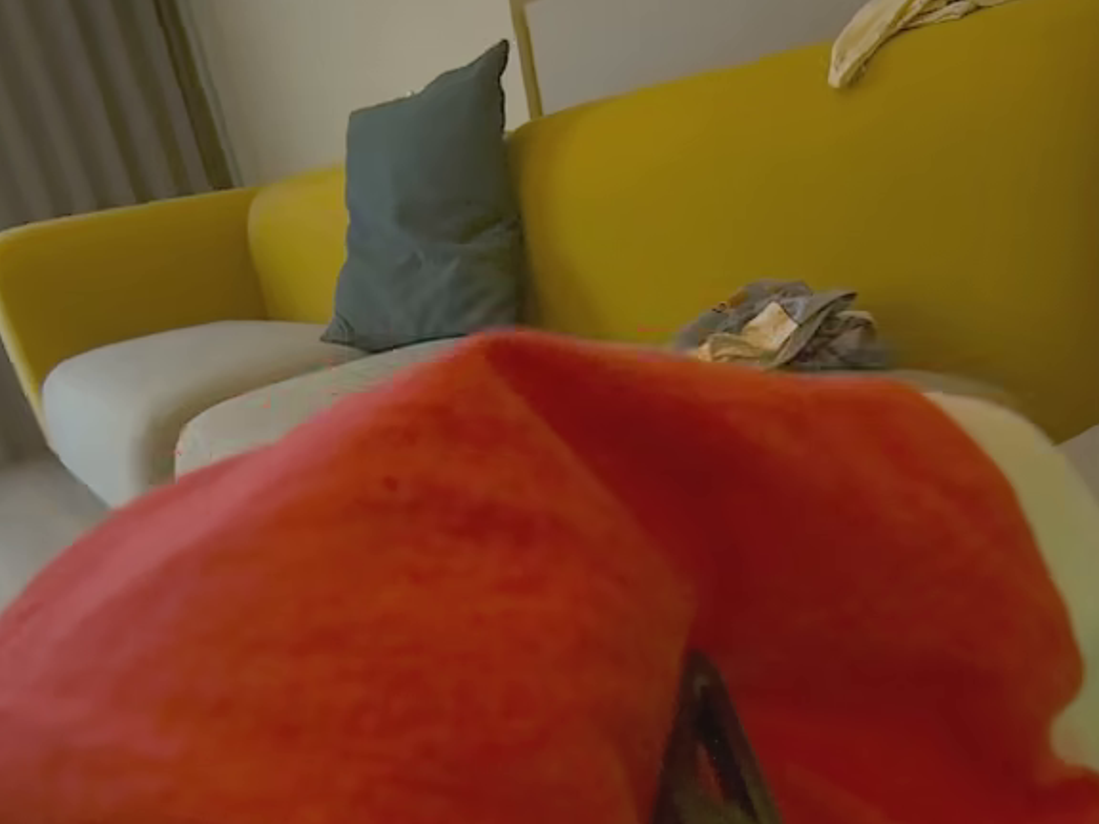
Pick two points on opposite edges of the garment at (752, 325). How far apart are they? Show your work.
Physical size ~ 18.3 cm
Edges: (687, 325), (874, 325)
Size in the image = 874 - 687 = 187 px
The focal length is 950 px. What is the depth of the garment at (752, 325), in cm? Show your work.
Depth = focal length * physical size / size in the image = 950 * 18.3 / 187 = 93.0 cm
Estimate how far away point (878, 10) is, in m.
0.978
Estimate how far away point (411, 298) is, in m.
1.484
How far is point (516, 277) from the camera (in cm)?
143.7
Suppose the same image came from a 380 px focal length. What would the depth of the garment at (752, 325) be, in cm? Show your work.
Depth = focal length * physical size / size in the image = 380 * 18.3 / 187 = 37.2 cm
